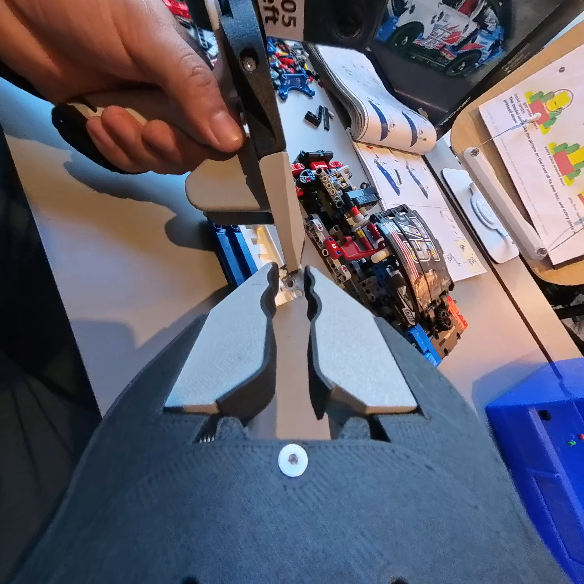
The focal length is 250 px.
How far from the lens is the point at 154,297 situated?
0.553ft

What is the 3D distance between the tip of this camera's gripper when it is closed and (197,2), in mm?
163

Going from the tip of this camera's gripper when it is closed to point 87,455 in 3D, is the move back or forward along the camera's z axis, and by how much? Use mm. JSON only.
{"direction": "back", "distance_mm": 99}

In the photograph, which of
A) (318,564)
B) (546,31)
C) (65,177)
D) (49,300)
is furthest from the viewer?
(546,31)

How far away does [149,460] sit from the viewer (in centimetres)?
5.3

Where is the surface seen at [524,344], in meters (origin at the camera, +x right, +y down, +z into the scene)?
(0.389, 0.088, 0.410)

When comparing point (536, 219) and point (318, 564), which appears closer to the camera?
point (318, 564)

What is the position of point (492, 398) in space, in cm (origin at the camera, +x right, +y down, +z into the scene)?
(25.7, 13.6, 31.4)

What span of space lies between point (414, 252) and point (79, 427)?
30.8 cm

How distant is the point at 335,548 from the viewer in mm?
39

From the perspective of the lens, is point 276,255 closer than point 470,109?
Yes

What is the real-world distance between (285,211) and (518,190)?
1.531 ft

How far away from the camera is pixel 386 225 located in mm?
212

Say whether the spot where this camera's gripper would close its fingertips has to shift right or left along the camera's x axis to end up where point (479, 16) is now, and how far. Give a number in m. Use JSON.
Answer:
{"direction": "right", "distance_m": 0.318}

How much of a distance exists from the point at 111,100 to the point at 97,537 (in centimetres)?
18.9

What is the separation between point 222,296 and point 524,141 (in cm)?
52.1

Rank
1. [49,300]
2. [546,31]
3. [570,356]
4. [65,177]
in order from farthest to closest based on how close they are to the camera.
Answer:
[570,356] → [546,31] → [49,300] → [65,177]

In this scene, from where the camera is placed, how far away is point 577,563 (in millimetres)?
224

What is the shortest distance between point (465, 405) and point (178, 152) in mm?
173

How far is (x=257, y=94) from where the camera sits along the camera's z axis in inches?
4.33

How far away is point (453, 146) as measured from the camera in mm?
425

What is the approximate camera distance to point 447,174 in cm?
51.8

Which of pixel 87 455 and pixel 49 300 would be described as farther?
pixel 49 300

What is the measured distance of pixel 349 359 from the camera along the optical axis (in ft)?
0.252

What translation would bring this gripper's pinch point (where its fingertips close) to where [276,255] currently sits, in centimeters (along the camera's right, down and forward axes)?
(-1.4, -1.9, 7.0)

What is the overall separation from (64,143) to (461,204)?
1.963 ft

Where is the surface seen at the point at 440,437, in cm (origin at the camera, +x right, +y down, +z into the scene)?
(3.5, 3.4, 5.8)
